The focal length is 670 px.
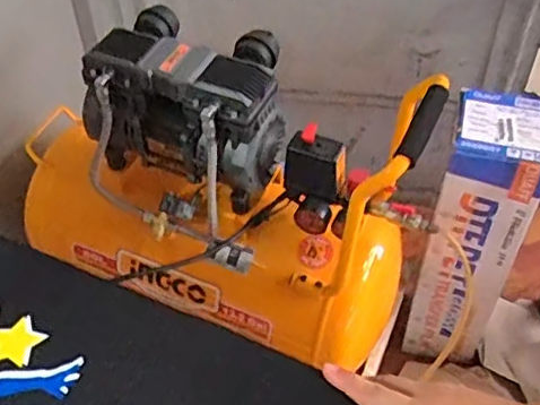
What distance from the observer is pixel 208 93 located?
35.47 inches

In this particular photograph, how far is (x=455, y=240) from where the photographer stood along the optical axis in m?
1.226

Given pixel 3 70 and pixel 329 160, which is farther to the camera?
pixel 3 70

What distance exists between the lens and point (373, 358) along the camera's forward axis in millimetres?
1292

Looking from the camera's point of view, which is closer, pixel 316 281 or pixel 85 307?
pixel 85 307

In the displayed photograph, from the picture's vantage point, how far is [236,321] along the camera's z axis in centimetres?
110.1

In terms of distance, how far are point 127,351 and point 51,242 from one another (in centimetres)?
77.1

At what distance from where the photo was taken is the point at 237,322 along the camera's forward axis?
1.101 metres

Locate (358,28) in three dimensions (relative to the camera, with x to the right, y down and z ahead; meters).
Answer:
(0.181, -0.354, 1.360)

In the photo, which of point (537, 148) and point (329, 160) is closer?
point (329, 160)

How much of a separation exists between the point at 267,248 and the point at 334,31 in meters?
0.529

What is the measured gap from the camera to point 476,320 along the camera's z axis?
1.400 meters

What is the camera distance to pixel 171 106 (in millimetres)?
937

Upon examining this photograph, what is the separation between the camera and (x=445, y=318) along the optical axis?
1.414 meters

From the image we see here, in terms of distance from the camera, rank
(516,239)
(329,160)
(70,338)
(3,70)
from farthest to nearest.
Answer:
(3,70) > (516,239) > (329,160) > (70,338)

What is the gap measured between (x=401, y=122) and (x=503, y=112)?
0.210 m

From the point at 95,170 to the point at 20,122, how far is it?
16.32 inches

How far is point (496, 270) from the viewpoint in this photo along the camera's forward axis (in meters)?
1.256

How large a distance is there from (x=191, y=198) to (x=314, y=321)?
293 millimetres

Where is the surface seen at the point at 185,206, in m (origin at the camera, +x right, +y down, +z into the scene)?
(-0.133, 0.006, 1.059)

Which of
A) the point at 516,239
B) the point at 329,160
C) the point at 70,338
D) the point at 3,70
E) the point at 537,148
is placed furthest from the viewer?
the point at 3,70

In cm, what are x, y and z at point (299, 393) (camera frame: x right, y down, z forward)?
(2.3, 14.7, 52.6)

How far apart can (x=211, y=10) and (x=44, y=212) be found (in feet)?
1.669
